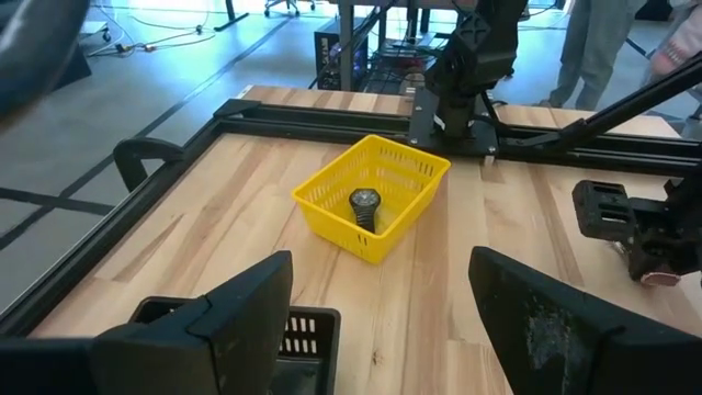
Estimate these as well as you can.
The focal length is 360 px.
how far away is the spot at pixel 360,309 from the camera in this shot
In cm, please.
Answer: 32.6cm
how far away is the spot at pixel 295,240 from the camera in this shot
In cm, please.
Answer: 39.3cm
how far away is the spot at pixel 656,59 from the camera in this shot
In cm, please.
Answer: 172.0cm
